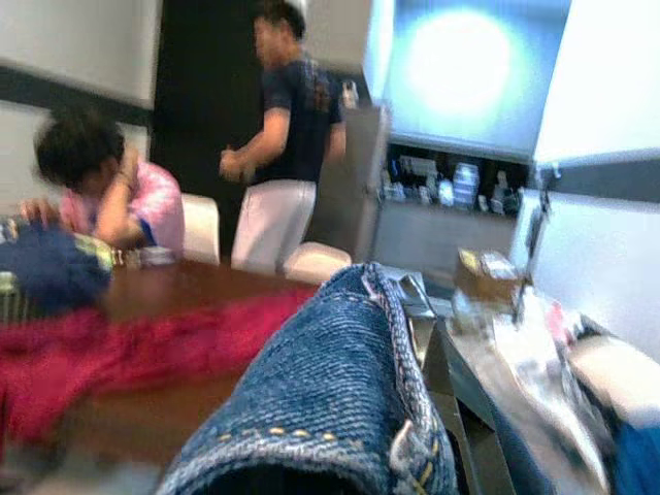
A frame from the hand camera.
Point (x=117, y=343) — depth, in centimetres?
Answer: 51.9 centimetres.
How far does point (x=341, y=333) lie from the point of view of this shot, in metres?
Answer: 0.075 metres.
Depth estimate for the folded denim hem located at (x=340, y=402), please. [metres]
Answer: 0.063 metres.
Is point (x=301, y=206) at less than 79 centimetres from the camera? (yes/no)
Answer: No.
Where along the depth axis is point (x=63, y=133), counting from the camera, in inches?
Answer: 38.6 inches.
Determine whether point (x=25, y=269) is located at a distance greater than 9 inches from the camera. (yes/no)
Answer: Yes.
